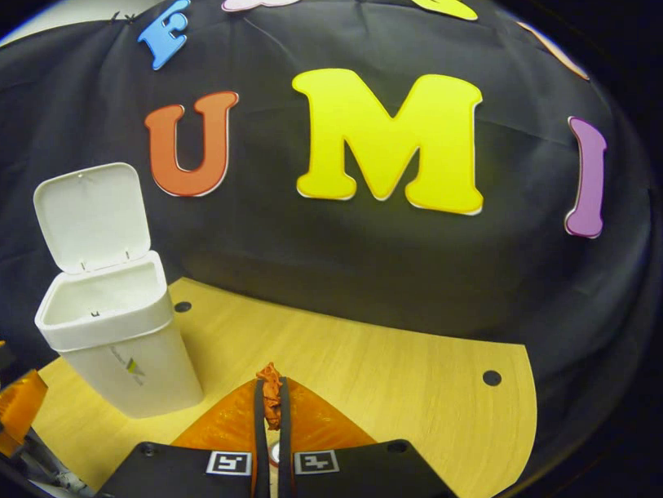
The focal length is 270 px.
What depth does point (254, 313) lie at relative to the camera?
65.3 centimetres

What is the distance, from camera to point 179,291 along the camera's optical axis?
0.701 m

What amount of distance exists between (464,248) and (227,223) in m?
0.520

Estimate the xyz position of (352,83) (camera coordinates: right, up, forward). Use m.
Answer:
(0.061, 0.346, 0.396)

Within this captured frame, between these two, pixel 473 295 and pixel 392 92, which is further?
pixel 473 295

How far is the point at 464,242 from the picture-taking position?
1.524ft

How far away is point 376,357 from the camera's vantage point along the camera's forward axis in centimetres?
53.7

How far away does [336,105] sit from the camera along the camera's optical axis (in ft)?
1.368

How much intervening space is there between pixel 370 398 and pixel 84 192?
2.210 feet

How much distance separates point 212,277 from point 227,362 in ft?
1.003

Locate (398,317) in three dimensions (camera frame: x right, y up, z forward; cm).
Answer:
(17.0, -18.5, 60.7)

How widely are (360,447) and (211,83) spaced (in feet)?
2.203

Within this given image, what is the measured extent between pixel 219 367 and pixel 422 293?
47.2cm

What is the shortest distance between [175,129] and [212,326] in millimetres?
573

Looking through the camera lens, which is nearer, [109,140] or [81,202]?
[81,202]

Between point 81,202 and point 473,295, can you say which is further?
point 473,295

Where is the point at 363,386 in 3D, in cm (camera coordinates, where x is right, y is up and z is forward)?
(7.9, -30.5, 45.5)

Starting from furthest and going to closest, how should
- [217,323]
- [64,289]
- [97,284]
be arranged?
[217,323], [97,284], [64,289]

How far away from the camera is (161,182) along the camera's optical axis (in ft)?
1.856

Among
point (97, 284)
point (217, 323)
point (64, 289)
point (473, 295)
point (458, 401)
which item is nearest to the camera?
point (64, 289)

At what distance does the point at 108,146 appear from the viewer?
552mm

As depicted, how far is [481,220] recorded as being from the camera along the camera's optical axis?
0.437 m

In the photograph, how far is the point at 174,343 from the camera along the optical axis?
0.901 feet
